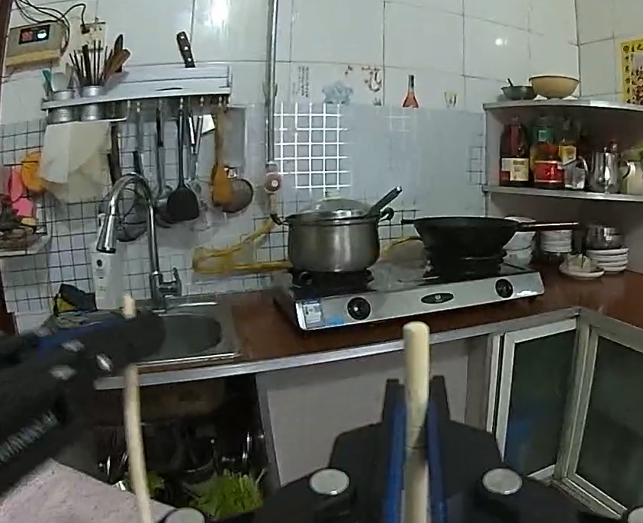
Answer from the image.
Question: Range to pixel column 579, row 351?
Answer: 48.1 in

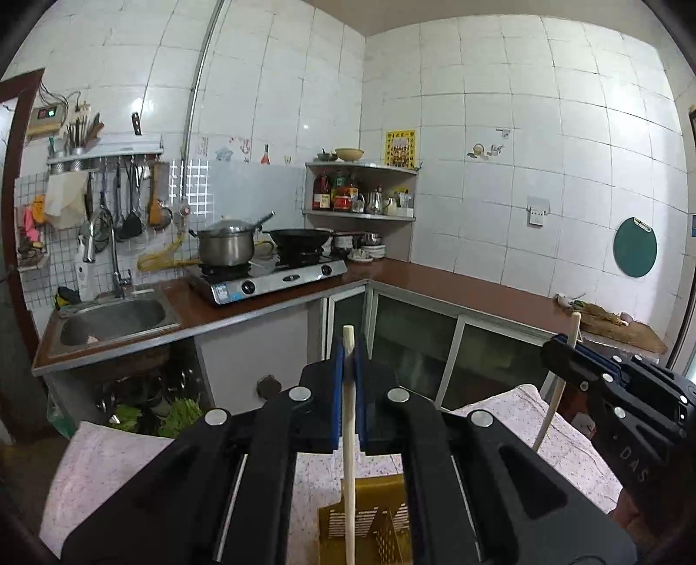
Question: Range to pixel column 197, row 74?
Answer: 36.6 in

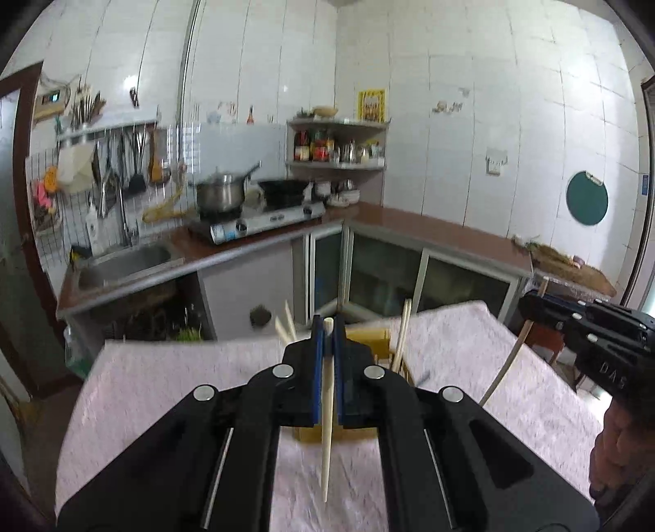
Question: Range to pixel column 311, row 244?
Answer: 54.5 in

